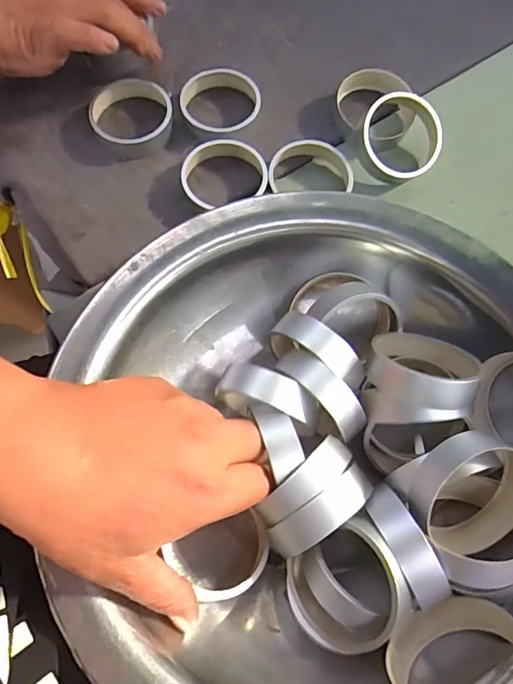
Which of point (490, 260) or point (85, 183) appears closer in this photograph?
point (490, 260)

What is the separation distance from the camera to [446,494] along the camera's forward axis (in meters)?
0.284

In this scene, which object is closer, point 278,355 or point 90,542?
point 90,542

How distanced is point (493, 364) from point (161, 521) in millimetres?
208

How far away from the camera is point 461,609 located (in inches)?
9.90

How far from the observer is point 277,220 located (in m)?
0.300

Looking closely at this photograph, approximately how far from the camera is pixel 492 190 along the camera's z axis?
36.6 centimetres

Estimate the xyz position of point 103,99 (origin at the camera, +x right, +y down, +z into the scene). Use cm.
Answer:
(-12.5, -19.8, 38.0)

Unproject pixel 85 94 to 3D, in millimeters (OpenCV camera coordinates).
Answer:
(-144, -209, 393)

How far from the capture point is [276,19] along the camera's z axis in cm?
41.2

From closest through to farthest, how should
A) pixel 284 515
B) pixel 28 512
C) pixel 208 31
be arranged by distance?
pixel 28 512 < pixel 284 515 < pixel 208 31

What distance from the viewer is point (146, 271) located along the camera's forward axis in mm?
283

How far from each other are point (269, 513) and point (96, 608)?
9.5cm

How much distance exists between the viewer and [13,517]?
0.624 feet

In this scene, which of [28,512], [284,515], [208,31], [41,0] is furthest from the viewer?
[208,31]

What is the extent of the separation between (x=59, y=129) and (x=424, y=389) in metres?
0.357

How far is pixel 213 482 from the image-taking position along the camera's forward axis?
21.1cm

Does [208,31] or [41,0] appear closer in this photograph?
[41,0]

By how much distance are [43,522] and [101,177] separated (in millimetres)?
278

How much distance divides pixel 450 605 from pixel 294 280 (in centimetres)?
21.1

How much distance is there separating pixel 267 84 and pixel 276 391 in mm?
280

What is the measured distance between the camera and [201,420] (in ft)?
0.732

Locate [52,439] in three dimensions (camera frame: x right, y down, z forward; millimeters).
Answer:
(-85, 41, 195)
